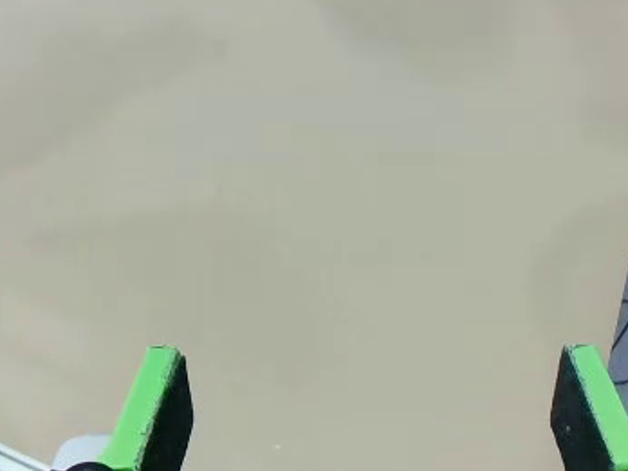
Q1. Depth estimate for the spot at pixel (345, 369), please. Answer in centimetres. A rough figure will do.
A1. 58 centimetres

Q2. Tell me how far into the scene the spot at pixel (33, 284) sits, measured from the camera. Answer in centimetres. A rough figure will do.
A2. 65 centimetres

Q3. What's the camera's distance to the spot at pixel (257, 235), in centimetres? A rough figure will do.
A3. 61 centimetres

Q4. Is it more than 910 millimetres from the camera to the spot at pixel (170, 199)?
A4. No

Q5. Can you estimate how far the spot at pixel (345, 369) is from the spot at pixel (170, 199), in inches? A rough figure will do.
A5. 9 inches

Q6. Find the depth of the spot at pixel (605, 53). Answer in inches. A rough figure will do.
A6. 22 inches

